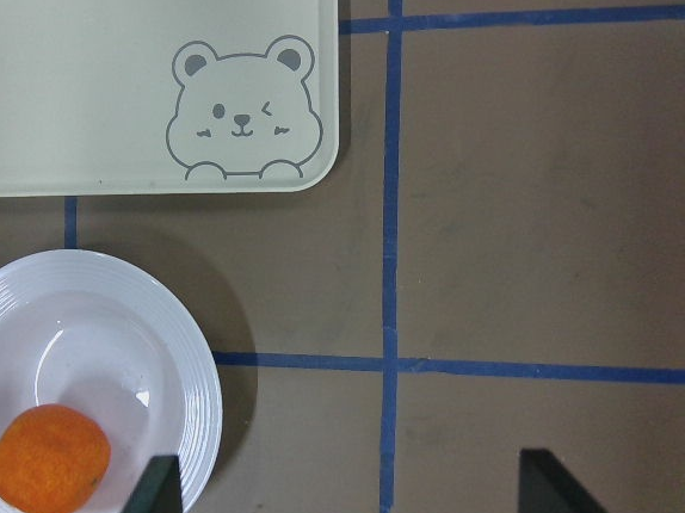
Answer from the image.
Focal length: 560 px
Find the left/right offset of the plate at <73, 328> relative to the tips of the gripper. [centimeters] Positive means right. -18.7
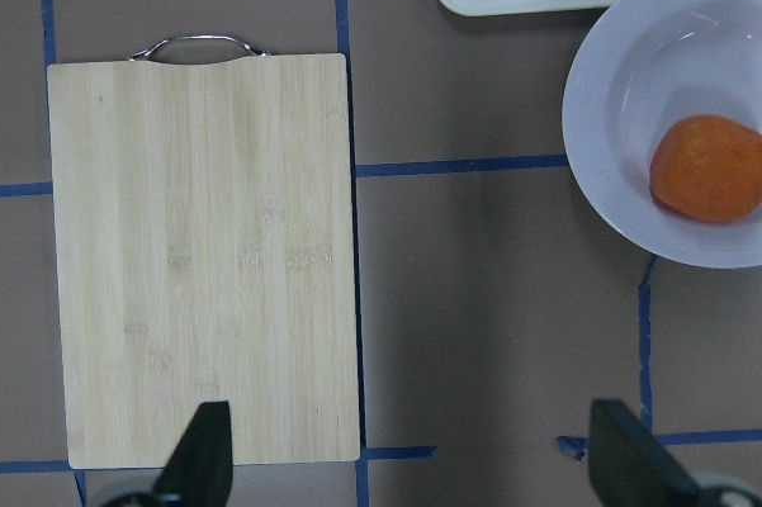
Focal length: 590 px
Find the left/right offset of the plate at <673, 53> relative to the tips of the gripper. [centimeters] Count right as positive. 22.8
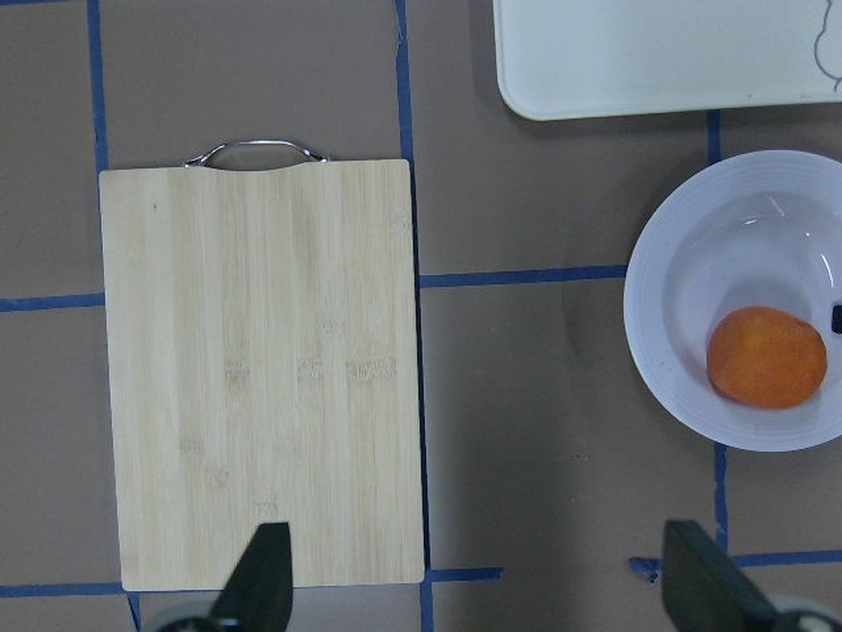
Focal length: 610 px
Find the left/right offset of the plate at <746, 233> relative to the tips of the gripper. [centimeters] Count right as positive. 23.4
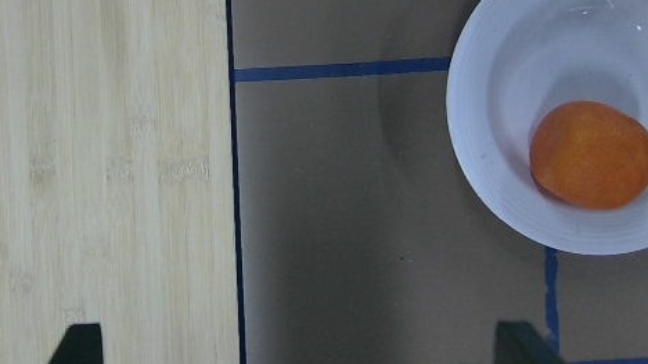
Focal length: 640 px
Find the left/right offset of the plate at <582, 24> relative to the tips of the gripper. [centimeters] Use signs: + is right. 23.4
